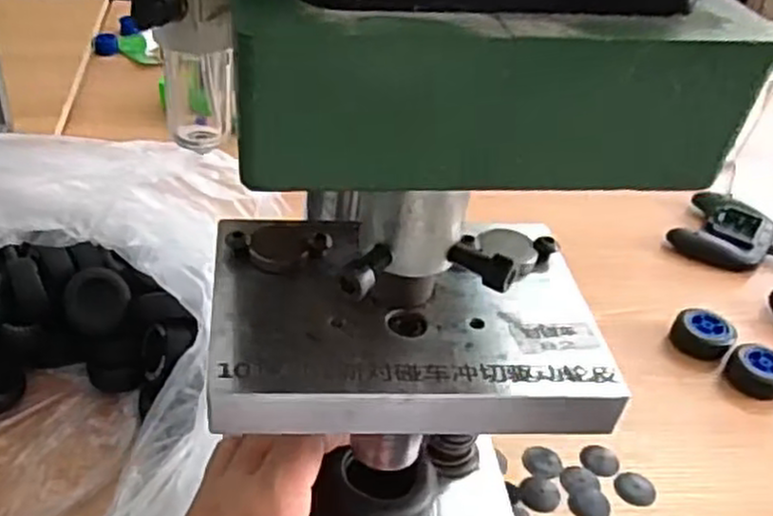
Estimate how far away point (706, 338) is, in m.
0.691
